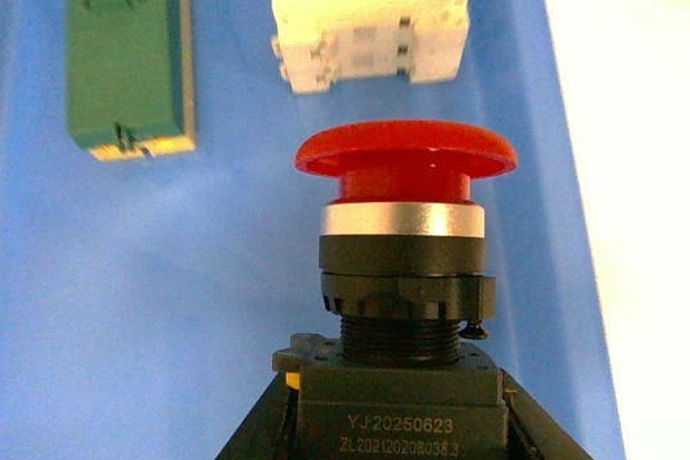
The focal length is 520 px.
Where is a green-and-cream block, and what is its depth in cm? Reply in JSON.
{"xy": [125, 54], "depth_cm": 20.4}
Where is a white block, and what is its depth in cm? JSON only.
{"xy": [367, 14], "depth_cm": 19.6}
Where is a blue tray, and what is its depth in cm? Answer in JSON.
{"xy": [52, 327], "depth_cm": 21.1}
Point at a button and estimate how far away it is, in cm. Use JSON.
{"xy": [402, 278], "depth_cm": 7.8}
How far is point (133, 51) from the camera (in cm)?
20.5
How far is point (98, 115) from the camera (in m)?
0.200
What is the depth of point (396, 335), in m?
0.081
